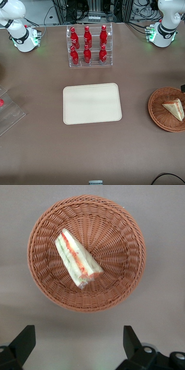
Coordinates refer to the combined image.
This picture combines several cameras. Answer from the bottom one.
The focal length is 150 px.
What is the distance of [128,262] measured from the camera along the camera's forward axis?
409 millimetres

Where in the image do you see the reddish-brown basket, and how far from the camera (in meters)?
(129, 230), 0.356 meters

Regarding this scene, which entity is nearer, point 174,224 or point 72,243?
point 72,243

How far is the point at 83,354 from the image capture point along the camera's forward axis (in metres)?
0.55

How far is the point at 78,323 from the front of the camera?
0.50 metres

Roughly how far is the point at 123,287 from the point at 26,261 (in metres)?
0.29

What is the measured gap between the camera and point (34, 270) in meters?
0.38

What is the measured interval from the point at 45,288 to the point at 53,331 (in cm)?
19.4

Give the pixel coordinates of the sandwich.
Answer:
(77, 260)

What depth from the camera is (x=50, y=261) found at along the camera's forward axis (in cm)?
41.7

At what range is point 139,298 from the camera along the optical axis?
0.47 m

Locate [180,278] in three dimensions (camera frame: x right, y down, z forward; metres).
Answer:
(0.263, 0.003, 0.443)

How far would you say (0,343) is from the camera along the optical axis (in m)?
0.53

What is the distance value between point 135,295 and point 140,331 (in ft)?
0.46

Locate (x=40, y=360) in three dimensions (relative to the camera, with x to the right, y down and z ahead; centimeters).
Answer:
(-19.9, 31.6, 56.0)

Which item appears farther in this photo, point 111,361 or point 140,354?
point 111,361

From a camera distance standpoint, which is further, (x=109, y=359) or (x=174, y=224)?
(x=109, y=359)

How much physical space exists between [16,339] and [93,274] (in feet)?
0.69

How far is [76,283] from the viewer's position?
12.33 inches
